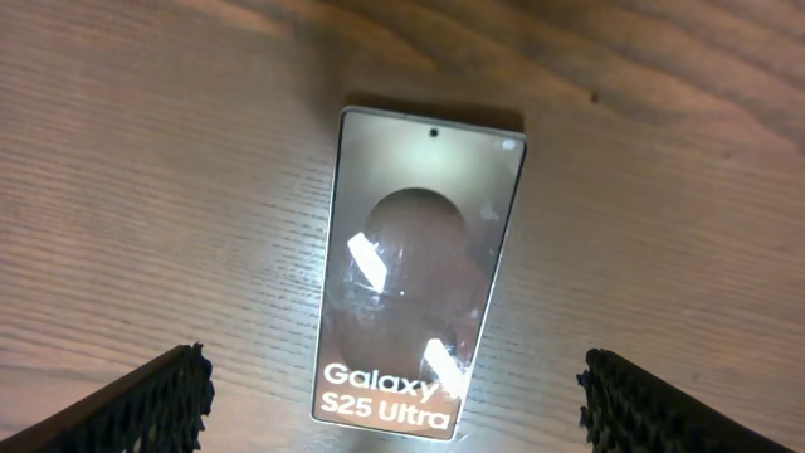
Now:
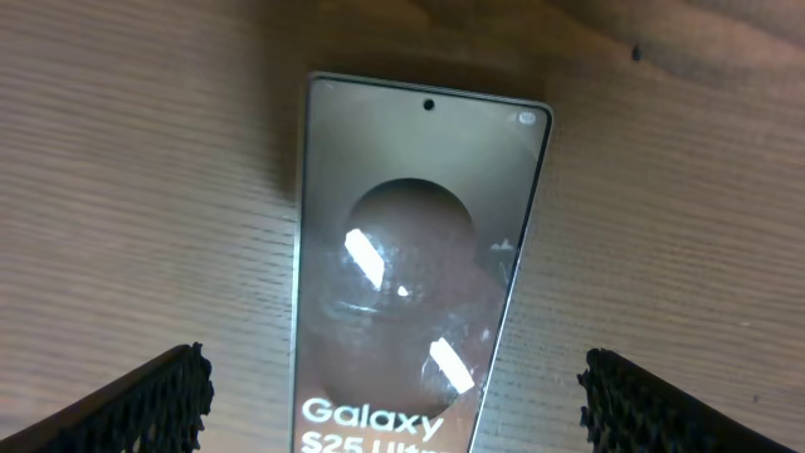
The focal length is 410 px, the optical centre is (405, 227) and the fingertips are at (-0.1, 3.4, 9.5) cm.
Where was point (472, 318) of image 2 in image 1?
[463, 301]
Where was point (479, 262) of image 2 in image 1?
[469, 256]
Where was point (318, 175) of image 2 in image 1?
[347, 184]
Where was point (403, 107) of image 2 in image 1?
[414, 134]
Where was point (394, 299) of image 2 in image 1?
[402, 283]
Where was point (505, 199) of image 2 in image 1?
[490, 206]
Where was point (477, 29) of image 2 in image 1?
[473, 76]
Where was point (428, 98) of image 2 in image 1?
[433, 128]
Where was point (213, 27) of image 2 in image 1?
[270, 68]
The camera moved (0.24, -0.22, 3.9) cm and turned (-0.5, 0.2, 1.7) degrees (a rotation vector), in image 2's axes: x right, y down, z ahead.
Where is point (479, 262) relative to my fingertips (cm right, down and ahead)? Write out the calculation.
Same point in image 1: (469, 256)
Lens distortion: small
Corrected for the turn = (469, 256) rotated by (0.5, -0.2, -1.7) degrees = (468, 251)
Parallax in x = 468 - 479 = -11 px
Pixels from centre = 468 - 405 = 63 px
Depth = (focal length * move right - pixels from centre * move ahead) / parallax = (410 * 0.24 - 63 * 3.9) / (-11) = (98.4 - 245.7) / (-11) = -147.3 / (-11) = 13.4 cm
Right of the camera = (x - centre x) * depth / focal length = (479 - 405) * 13.4 / 410 = 2.4 cm
Down from the camera = (y - centre y) * depth / focal length = (262 - 227) * 13.4 / 410 = 1.1 cm
Offset = (right, down, depth) - fingertips = (2.4, 1.1, 13.4) - (-0.1, 3.4, 9.5) = (2.5, -2.3, 3.9) cm
Between the fingers? no
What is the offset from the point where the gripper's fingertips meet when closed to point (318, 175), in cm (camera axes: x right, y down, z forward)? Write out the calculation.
Same point in image 1: (347, 184)
Lens distortion: small
Corrected for the turn = (347, 184) rotated by (0.5, -0.2, -1.7) degrees = (344, 182)
Parallax in x = 344 - 318 = 26 px
Pixels from centre = 344 - 405 = -61 px
Depth = (focal length * move right - pixels from centre * move ahead) / parallax = (410 * 0.24 - (-61) * 3.9) / 26 = (98.4 - (-237.9)) / 26 = 336.3 / 26 = 12.9 cm
Right of the camera = (x - centre x) * depth / focal length = (318 - 405) * 12.9 / 410 = -2.7 cm
Down from the camera = (y - centre y) * depth / focal length = (175 - 227) * 12.9 / 410 = -1.6 cm
Offset = (right, down, depth) - fingertips = (-2.7, -1.6, 12.9) - (-0.1, 3.4, 9.5) = (-2.6, -5.0, 3.4) cm
Between the fingers? no
